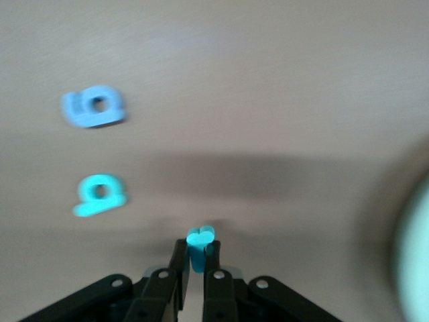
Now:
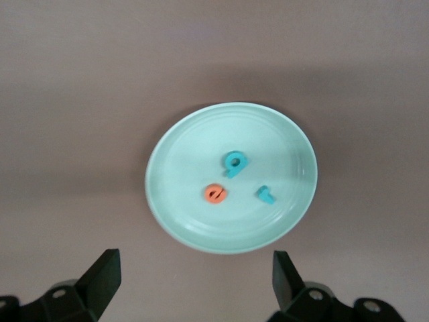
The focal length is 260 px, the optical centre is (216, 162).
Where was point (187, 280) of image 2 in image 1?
out of view
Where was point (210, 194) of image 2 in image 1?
out of view
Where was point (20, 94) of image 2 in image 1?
[240, 60]
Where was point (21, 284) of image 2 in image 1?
out of view
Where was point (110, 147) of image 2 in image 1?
[340, 166]
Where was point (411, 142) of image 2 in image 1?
out of view
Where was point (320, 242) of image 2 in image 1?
out of view
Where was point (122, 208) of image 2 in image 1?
[317, 273]
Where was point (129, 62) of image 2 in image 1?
[413, 44]
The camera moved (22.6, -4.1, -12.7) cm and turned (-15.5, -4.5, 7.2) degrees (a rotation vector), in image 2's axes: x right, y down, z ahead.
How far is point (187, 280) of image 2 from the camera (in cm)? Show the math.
Same point in image 1: out of view, so can't triangulate
Depth by eye ≈ 39.6 cm
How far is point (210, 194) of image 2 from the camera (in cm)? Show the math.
Same point in image 1: out of view, so can't triangulate
Depth by eye ≈ 32.4 cm
